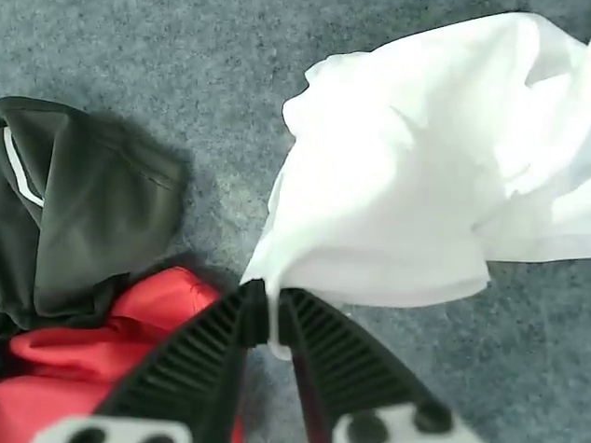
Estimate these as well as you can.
The point at column 25, row 306 lies at roughly 24 centimetres from the camera.
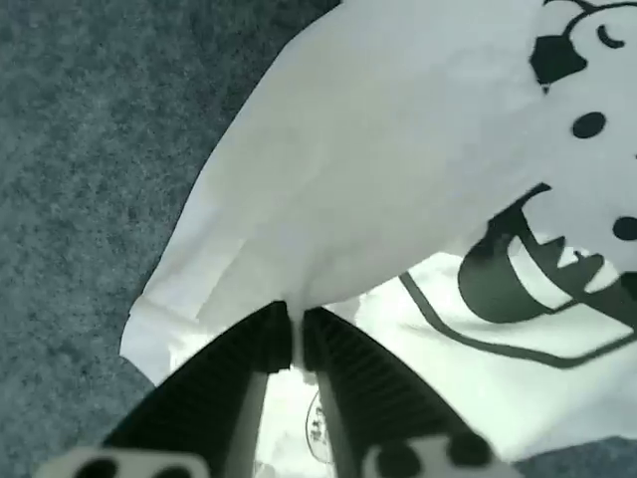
The point at column 206, row 189 lies at roughly 18 centimetres from the camera.
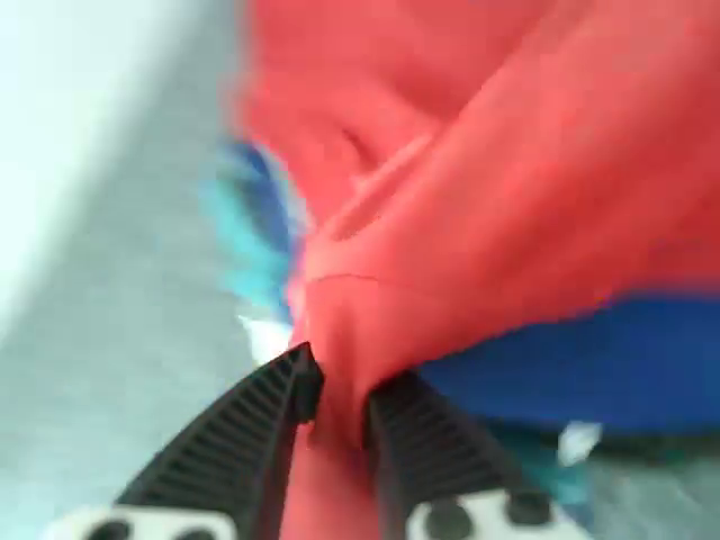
The point at column 81, row 69 lies at roughly 36 centimetres from the camera.
